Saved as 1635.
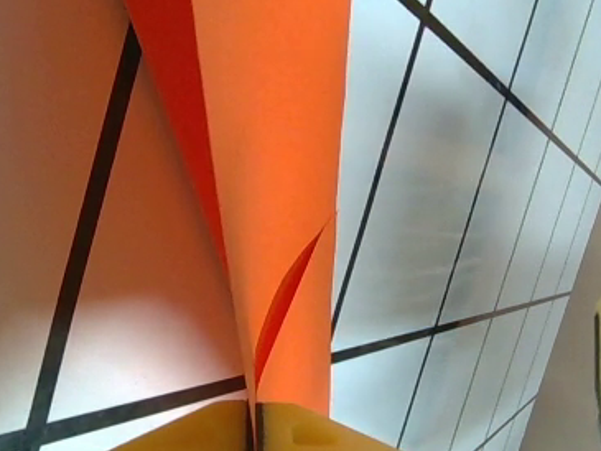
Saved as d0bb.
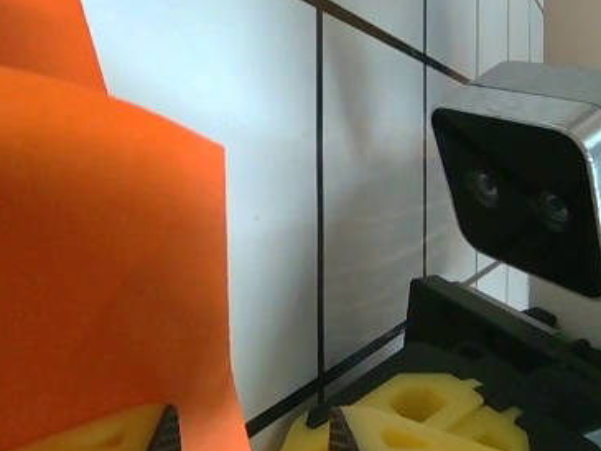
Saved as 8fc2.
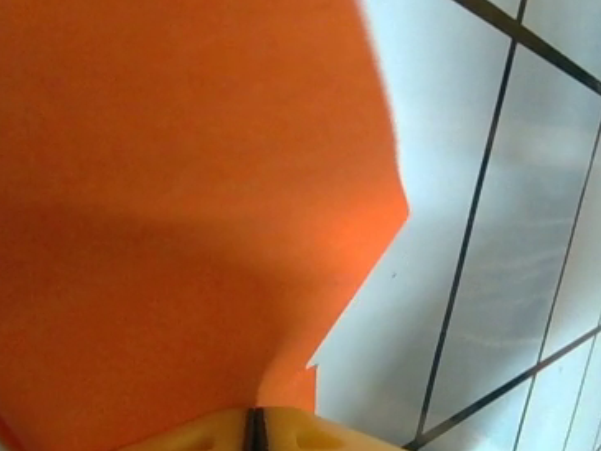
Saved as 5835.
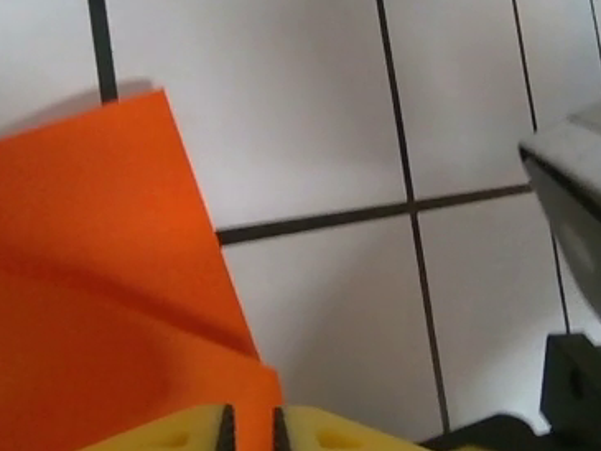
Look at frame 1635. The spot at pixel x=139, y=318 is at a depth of 12 centimetres.
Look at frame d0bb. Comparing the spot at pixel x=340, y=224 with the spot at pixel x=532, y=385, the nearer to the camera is the spot at pixel x=532, y=385.
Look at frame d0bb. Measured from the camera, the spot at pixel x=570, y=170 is 13 centimetres away.
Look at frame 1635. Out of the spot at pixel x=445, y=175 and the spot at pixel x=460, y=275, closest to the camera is the spot at pixel x=445, y=175.
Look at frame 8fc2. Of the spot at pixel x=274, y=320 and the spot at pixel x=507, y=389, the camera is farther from the spot at pixel x=507, y=389.
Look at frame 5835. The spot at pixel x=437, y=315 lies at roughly 20 centimetres from the camera.
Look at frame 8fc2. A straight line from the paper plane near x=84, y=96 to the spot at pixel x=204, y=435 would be 4 centimetres long.
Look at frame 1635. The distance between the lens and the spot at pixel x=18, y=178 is 9 centimetres.
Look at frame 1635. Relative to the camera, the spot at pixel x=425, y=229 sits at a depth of 23 centimetres.
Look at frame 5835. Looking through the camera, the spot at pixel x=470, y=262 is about 22 centimetres away.
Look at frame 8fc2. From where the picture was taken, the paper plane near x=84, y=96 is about 6 centimetres away.
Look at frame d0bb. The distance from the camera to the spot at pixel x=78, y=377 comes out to 9 centimetres.
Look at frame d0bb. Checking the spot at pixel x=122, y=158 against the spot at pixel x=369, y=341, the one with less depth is the spot at pixel x=122, y=158.
